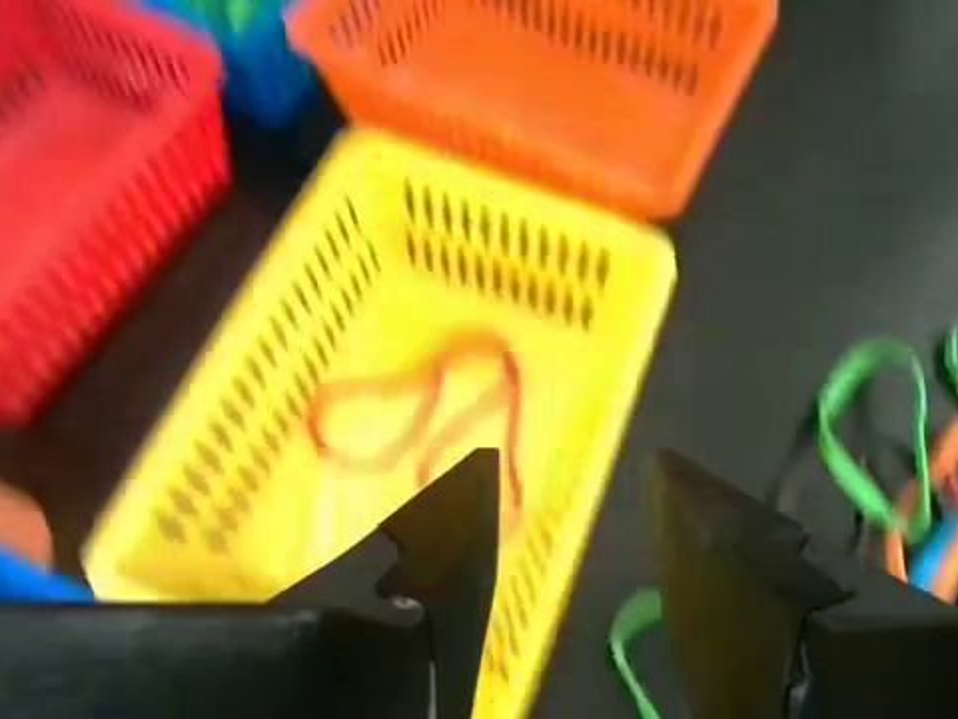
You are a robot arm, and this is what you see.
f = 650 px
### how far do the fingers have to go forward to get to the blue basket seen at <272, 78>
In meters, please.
0.179 meters along the approach axis.

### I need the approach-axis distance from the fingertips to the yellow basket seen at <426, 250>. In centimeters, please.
About 14.5 centimeters along the axis.

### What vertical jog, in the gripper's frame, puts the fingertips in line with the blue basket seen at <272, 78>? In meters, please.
Move the gripper 0.075 meters up.

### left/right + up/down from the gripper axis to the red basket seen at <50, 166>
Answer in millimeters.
It's 201 millimeters left and 43 millimeters up in the gripper's frame.

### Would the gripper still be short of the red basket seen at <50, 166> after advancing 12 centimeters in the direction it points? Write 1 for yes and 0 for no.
1

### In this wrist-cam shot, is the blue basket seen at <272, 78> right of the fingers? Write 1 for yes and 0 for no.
0

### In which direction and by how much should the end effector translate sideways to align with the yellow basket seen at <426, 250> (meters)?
I'd say 0.044 meters left.

